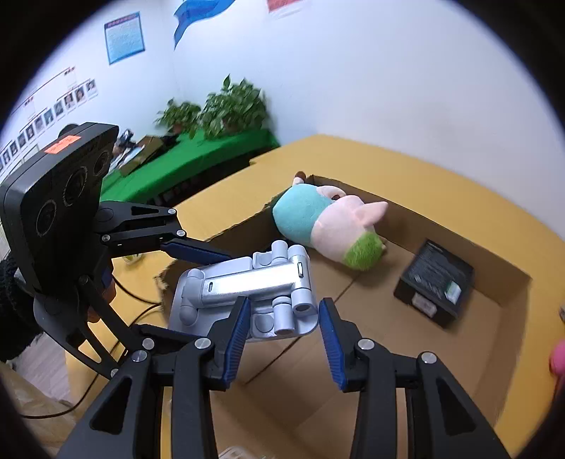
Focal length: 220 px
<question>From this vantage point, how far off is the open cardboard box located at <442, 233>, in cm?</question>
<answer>26.8 cm</answer>
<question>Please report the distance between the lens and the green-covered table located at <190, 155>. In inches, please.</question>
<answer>40.8 in</answer>
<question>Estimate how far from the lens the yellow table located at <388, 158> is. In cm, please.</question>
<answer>66.3 cm</answer>
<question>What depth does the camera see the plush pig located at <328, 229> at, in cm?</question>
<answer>30.3 cm</answer>
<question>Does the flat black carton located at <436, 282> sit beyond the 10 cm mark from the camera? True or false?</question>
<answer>true</answer>
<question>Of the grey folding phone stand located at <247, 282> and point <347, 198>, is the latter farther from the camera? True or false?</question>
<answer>true</answer>
